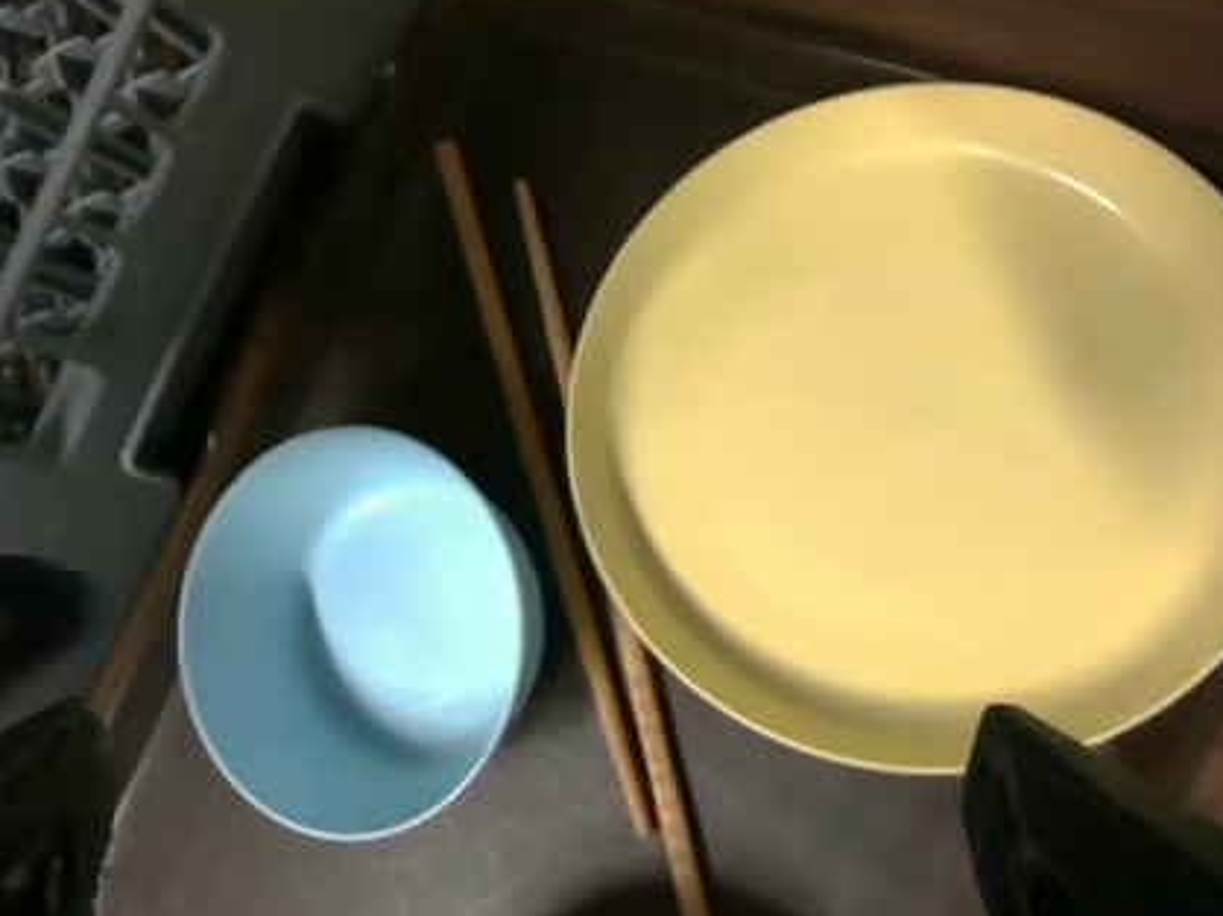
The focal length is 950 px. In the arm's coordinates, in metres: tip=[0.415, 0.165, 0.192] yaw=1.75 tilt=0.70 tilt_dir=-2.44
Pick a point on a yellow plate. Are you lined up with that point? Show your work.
Yellow plate: pixel (949, 417)
Where the gripper would land if it went straight down: (790, 666)
Offset right in the picture ≈ 0.046 m
Offset up in the picture ≈ 0.071 m
Picture right, in the arm's axes = (cos(yaw), sin(yaw)) = (cos(1.75), sin(1.75)) = (-0.178, 0.984)
Picture up, in the arm's axes = (-sin(yaw), cos(yaw)) = (-0.984, -0.178)
Move = offset right × picture right + offset up × picture up = 0.046 × (-0.178, 0.984) + 0.071 × (-0.984, -0.178) = (-0.078, 0.033) m
New position = tip + move = (0.415, 0.165) + (-0.078, 0.033) = (0.337, 0.198) m
Distance to move = √((-0.078)² + 0.033²) = 0.085 m
Lined up (within 0.02 m)? 0.085 ≥ 0.02, so no
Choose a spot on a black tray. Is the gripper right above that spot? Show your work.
Black tray: pixel (589, 80)
Where the gripper would land if it went straight down: (790, 666)
Offset right in the picture ≈ -0.062 m
Offset up in the picture ≈ 0.198 m
Picture right, in the arm's axes = (cos(yaw), sin(yaw)) = (cos(1.75), sin(1.75)) = (-0.178, 0.984)
Picture up, in the arm's axes = (-sin(yaw), cos(yaw)) = (-0.984, -0.178)
Move = offset right × picture right + offset up × picture up = -0.062 × (-0.178, 0.984) + 0.198 × (-0.984, -0.178) = (-0.184, -0.096) m
New position = tip + move = (0.415, 0.165) + (-0.184, -0.096) = (0.231, 0.069) m
Distance to move = √((-0.184)² + (-0.096)²) = 0.208 m
Lined up (within 0.02 m)? 0.208 ≥ 0.02, so no
